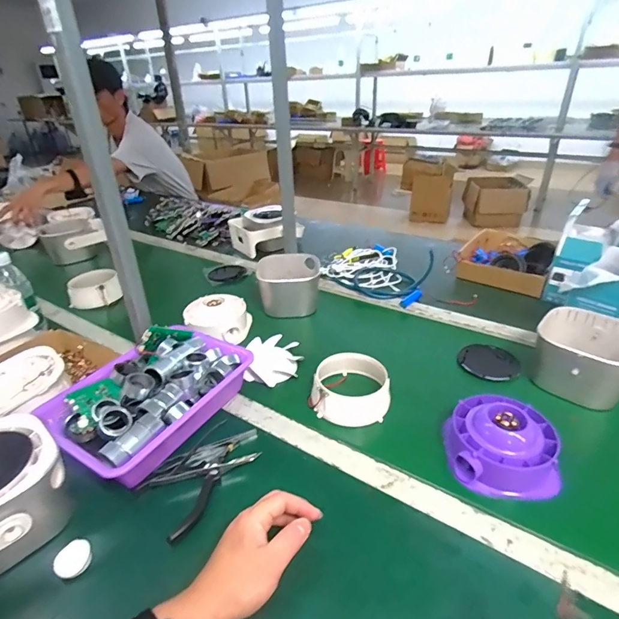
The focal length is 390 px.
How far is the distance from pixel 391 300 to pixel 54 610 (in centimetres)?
77.4

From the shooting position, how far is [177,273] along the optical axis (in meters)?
2.089

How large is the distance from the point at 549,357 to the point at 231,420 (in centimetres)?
51.8

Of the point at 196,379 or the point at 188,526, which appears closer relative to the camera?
the point at 188,526

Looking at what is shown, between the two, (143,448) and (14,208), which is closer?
(143,448)

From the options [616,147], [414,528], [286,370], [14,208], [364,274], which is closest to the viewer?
[414,528]

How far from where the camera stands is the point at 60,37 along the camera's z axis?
0.513 m

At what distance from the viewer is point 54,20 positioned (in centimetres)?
50.4

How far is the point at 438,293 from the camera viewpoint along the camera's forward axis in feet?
3.342

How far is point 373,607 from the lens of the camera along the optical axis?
39.7 centimetres

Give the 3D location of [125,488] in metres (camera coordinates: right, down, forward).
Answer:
(-0.241, 0.235, 0.517)

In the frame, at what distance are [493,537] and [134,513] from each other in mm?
432

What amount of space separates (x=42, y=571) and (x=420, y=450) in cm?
51.1

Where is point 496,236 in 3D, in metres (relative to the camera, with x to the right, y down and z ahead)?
(0.538, -0.209, 1.134)

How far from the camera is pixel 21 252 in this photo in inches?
54.07

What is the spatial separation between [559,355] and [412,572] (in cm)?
40.0

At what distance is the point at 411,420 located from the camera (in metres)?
0.662

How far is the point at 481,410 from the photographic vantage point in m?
0.547

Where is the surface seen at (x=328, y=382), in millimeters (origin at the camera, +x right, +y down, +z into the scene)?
(34, 132, 713)

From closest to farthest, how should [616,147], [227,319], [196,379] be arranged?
[196,379] < [227,319] < [616,147]

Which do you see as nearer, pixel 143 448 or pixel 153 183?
pixel 143 448

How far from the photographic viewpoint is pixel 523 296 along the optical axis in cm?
94.0

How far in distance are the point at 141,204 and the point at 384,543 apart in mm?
1861
